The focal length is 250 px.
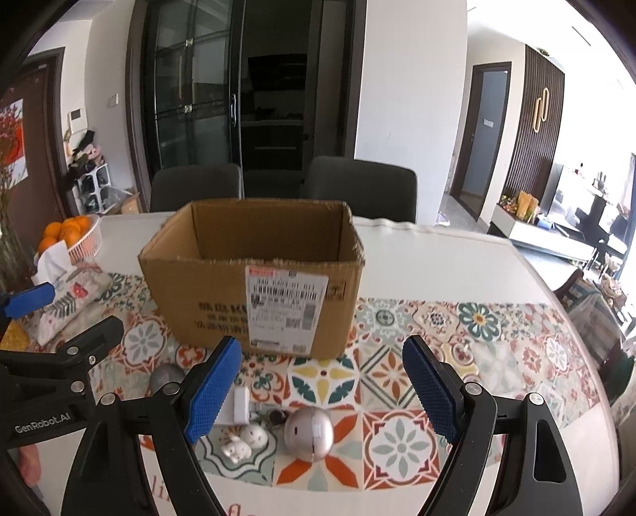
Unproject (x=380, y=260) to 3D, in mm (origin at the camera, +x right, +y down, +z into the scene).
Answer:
(122, -26, 496)

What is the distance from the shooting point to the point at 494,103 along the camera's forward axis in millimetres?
2244

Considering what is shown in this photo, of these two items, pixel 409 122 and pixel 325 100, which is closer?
pixel 409 122

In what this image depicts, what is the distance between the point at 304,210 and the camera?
0.33 m

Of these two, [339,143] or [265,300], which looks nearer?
[265,300]

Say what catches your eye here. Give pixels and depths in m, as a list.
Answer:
- white adapter (240,404): 0.236 m
- white table (437,254): 0.533 m
- patterned tile-print mat (397,381): 0.287 m
- shipping label (285,307): 0.244 m
- silver ball-shaped gadget (309,432): 0.208 m
- open cardboard box (254,278): 0.219 m

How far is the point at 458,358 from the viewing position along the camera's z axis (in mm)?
312

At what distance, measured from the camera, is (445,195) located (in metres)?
3.27

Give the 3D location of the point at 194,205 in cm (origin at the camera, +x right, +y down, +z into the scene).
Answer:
(-19.0, -10.3, 32.3)

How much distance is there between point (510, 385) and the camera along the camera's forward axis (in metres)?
0.26

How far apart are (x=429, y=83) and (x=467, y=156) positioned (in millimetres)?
2550

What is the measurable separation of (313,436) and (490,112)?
13.805 ft

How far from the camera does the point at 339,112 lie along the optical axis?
4.267 feet

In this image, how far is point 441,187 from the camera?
138.1cm

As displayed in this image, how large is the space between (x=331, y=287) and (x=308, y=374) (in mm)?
136

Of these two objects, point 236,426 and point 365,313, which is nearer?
point 236,426

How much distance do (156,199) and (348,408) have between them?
2.782 ft

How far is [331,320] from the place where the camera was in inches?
10.05
